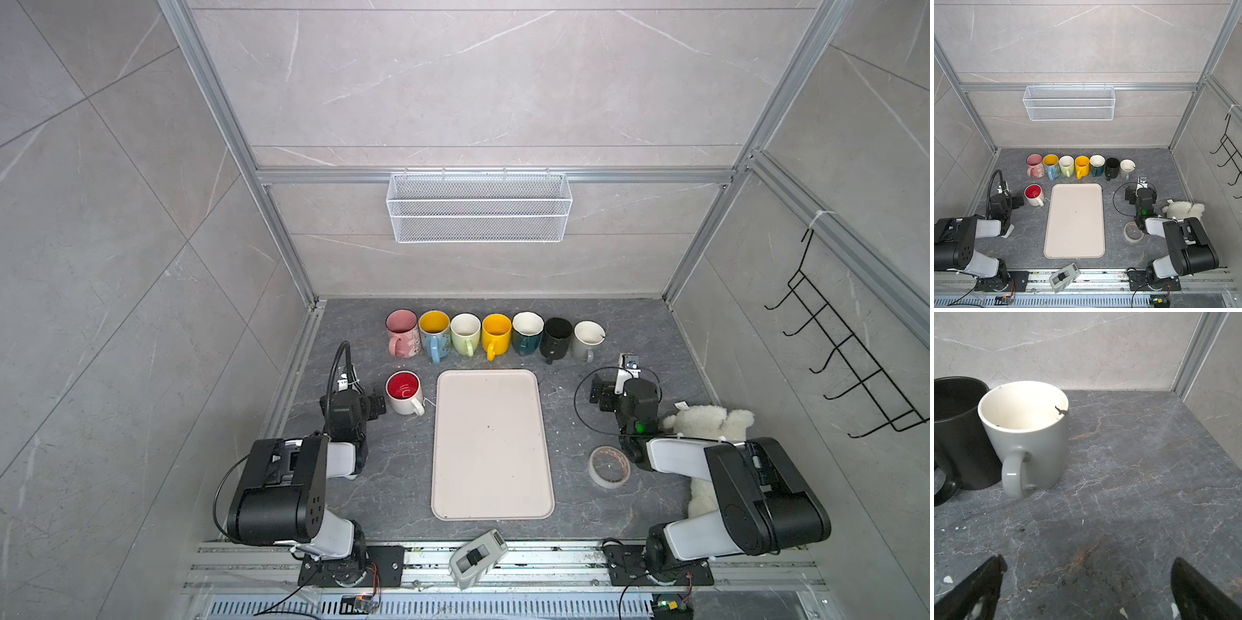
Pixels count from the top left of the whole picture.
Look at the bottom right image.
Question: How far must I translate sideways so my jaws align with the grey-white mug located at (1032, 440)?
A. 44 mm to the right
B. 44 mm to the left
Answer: B

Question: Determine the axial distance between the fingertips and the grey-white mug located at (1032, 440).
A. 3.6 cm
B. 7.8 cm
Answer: B

